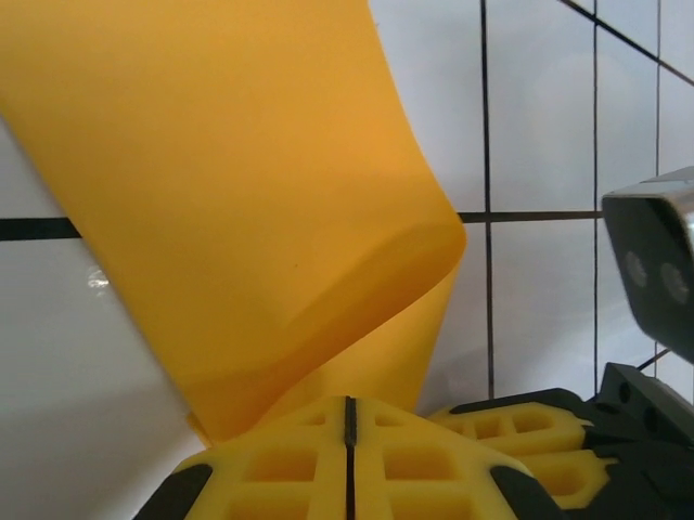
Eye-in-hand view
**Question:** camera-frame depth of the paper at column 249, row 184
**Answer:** 10.3 centimetres

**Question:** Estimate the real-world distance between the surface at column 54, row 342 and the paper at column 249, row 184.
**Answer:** 5.2 centimetres

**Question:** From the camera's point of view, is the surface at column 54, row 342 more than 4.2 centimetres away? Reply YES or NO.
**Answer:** YES

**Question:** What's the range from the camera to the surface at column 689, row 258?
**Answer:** 8.9 centimetres

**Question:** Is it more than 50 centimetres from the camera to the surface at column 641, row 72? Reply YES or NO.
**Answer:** NO

